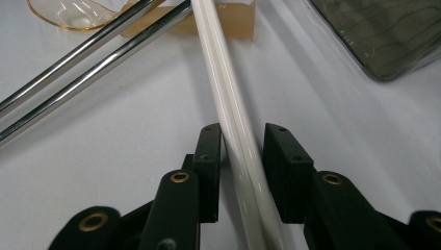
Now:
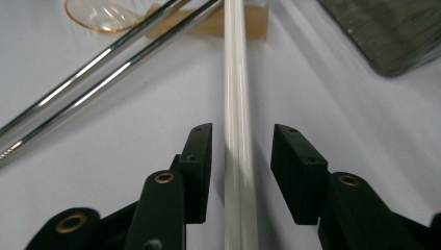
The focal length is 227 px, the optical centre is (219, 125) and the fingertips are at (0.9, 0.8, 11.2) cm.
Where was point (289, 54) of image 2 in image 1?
[278, 56]
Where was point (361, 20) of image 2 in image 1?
[353, 20]
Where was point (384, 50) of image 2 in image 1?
[377, 53]
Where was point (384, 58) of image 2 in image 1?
[377, 62]
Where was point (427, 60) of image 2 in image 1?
[423, 65]
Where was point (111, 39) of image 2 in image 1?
[85, 36]
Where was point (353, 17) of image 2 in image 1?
[344, 17]
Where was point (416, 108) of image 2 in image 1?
[411, 116]
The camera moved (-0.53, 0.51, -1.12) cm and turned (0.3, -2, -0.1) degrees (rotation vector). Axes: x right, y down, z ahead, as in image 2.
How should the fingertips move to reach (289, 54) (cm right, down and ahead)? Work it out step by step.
Same point in image 1: (278, 56)
Lens distortion: small
Without the rotation = (278, 56) rotated by (-0.3, 2, 0.1) degrees = (287, 57)
Disparity in y = 57 - 54 = 3 px, too small to triangulate
Depth ≈ 14.1 cm
Right of the camera = (x - centre x) · depth / focal length = (289 - 219) · 14.1 / 227 = 4.3 cm
Down from the camera = (y - centre y) · depth / focal length = (54 - 125) · 14.1 / 227 = -4.4 cm
Offset = (right, down, depth) - fingertips = (4.3, -4.4, 14.1) - (0.9, 0.8, 11.2) = (3.4, -5.2, 2.9) cm
Is that point where the fingertips would close? no
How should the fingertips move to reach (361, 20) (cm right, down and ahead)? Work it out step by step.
Same point in image 1: (353, 20)
Lens distortion: small
Without the rotation = (353, 20) rotated by (-0.3, 2, 0.1) degrees = (364, 19)
Disparity in x = 364 - 361 = 3 px, too small to triangulate
Depth ≈ 12.7 cm
Right of the camera = (x - centre x) · depth / focal length = (361 - 219) · 12.7 / 227 = 7.9 cm
Down from the camera = (y - centre y) · depth / focal length = (20 - 125) · 12.7 / 227 = -5.9 cm
Offset = (right, down, depth) - fingertips = (7.9, -5.9, 12.7) - (0.9, 0.8, 11.2) = (7.0, -6.7, 1.5) cm
Is that point where the fingertips would close? no
